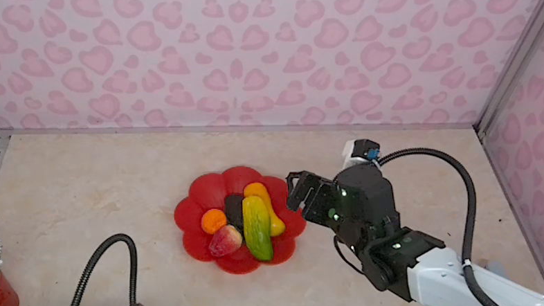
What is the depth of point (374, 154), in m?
0.756
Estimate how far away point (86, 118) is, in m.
1.249
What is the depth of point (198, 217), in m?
1.033
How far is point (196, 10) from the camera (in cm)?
103.8
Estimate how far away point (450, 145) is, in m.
1.215
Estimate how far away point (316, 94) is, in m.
1.199
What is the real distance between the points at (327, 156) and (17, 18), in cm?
72.8
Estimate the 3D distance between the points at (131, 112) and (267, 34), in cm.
37.3
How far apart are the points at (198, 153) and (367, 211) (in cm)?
58.7
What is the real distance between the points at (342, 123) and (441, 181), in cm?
26.2
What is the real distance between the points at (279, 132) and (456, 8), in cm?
44.5
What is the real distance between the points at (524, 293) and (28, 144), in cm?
103.6
